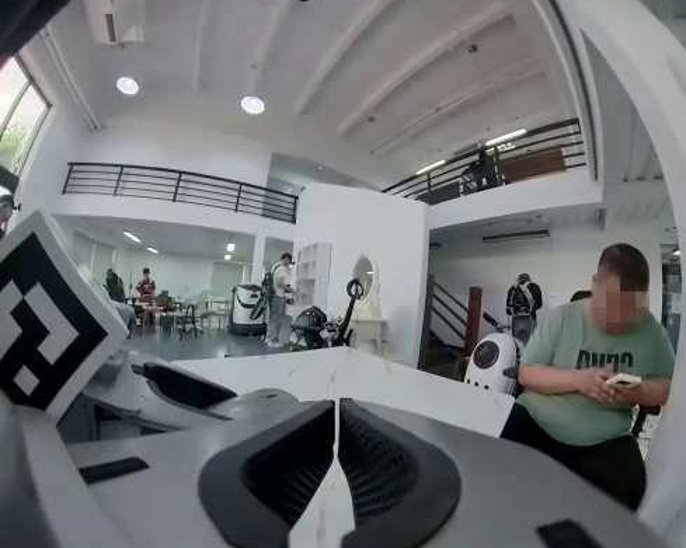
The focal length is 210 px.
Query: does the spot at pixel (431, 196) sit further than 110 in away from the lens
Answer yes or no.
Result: yes
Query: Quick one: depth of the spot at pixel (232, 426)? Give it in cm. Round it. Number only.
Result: 6
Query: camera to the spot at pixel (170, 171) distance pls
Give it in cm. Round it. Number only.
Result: 400
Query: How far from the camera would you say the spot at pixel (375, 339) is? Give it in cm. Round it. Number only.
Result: 226
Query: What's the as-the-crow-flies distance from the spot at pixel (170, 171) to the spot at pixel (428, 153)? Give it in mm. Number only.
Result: 7241
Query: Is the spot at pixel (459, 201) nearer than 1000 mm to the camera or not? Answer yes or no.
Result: no
